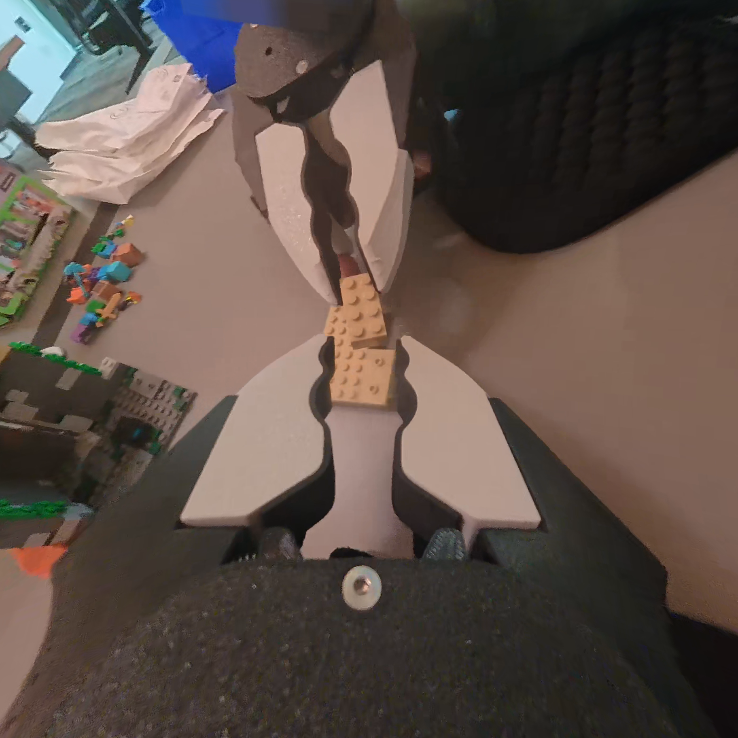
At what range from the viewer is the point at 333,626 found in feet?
0.150

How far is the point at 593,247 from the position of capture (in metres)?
0.180

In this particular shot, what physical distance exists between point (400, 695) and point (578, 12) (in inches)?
12.84

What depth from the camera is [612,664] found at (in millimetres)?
43

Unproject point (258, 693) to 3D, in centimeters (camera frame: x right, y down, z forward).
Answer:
(-1.3, 3.9, 4.0)

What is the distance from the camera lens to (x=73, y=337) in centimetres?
30.2

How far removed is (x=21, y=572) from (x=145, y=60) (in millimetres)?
3522

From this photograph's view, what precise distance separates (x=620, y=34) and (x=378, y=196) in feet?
0.763

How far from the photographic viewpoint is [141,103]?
429 millimetres

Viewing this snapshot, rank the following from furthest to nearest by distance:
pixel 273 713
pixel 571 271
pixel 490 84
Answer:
pixel 490 84, pixel 571 271, pixel 273 713

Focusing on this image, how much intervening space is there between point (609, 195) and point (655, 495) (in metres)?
0.149

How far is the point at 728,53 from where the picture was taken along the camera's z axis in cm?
17.3

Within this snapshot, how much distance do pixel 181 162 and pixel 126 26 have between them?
3.069m

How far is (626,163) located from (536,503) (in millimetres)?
198

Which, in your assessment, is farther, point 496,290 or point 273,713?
point 496,290

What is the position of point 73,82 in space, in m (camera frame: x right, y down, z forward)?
(-3.577, -3.482, 3.878)

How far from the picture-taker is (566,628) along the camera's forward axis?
4.6cm

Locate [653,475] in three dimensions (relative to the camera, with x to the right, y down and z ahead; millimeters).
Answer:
(116, 43, 134)

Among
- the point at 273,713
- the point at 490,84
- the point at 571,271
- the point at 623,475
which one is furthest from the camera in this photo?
the point at 490,84

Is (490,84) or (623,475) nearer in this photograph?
(623,475)

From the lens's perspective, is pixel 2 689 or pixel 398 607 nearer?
pixel 398 607

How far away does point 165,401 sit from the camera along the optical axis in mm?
241

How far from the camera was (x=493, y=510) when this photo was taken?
0.214ft
